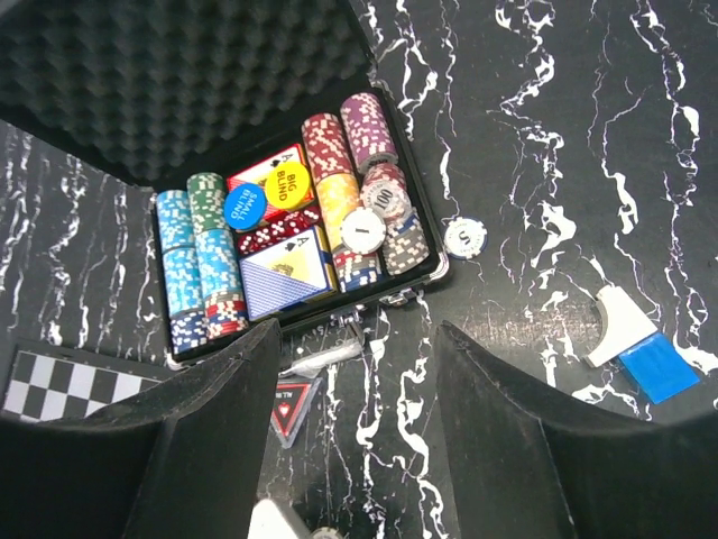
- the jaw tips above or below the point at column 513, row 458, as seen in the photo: above
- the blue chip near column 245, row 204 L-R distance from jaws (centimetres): left 11.7
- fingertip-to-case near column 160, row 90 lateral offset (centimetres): left 17.8
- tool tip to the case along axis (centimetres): 29.9
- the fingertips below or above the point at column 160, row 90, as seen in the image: below
